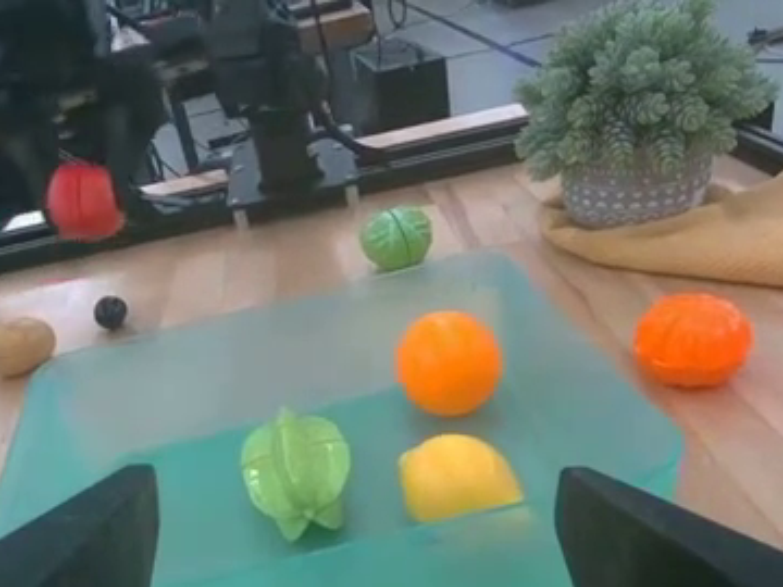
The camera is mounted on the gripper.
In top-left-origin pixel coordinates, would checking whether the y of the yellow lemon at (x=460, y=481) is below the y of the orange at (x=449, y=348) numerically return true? no
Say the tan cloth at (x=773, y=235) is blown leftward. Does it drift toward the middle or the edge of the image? the middle
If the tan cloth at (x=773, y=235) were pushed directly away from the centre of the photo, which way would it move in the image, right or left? right
